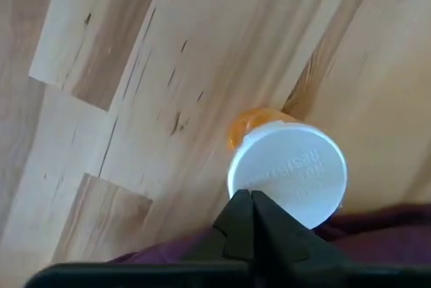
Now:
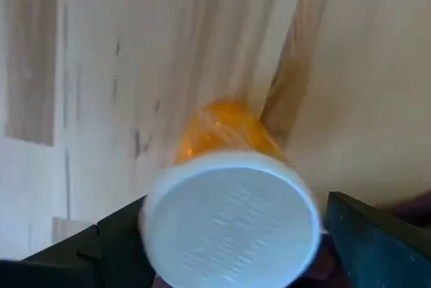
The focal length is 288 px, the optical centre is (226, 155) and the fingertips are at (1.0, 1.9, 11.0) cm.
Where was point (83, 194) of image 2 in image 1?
[118, 157]
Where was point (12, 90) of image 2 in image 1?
[92, 59]
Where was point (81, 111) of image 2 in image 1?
[140, 86]
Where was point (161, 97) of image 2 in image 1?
[205, 89]
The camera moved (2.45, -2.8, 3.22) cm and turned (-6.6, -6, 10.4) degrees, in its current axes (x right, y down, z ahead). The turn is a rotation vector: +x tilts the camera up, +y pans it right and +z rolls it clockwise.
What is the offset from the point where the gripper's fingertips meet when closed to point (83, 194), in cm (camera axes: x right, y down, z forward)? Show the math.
Same point in image 1: (118, 157)
Lens distortion: small
Corrected for the turn = (118, 157) rotated by (6.6, 6, -10.4) degrees = (150, 141)
Shift in x = 150 - 83 = 67 px
Pixels from centre = 150 - 226 = -76 px
Depth = (focal length * move right - pixels from centre * move ahead) / shift = (288 * 2.45 - (-76) * 3.22) / 67 = (705.6 - (-244.72)) / 67 = 950.32 / 67 = 14.2 cm
Right of the camera = (x - centre x) * depth / focal length = (83 - 226) * 14.2 / 288 = -7.1 cm
Down from the camera = (y - centre y) * depth / focal length = (194 - 155) * 14.2 / 288 = 1.9 cm
From the fingertips = (right, down, depth) - fingertips = (-7.1, 1.9, 14.2) - (1.0, 1.9, 11.0) = (-8.1, 0.0, 3.2) cm
Is that point where the fingertips would close? no
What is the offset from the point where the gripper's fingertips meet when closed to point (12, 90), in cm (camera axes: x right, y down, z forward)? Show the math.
Same point in image 1: (92, 59)
Lens distortion: small
Corrected for the turn = (92, 59) rotated by (6.6, 6, -10.4) degrees = (105, 50)
Shift in x = 105 - 12 = 93 px
Pixels from centre = 105 - 226 = -121 px
Depth = (focal length * move right - pixels from centre * move ahead) / shift = (288 * 2.45 - (-121) * 3.22) / 93 = (705.6 - (-389.62)) / 93 = 1095.22 / 93 = 11.8 cm
Right of the camera = (x - centre x) * depth / focal length = (12 - 226) * 11.8 / 288 = -8.8 cm
Down from the camera = (y - centre y) * depth / focal length = (90 - 155) * 11.8 / 288 = -2.7 cm
From the fingertips = (right, down, depth) - fingertips = (-8.8, -2.7, 11.8) - (1.0, 1.9, 11.0) = (-9.8, -4.6, 0.8) cm
Is that point where the fingertips would close? no
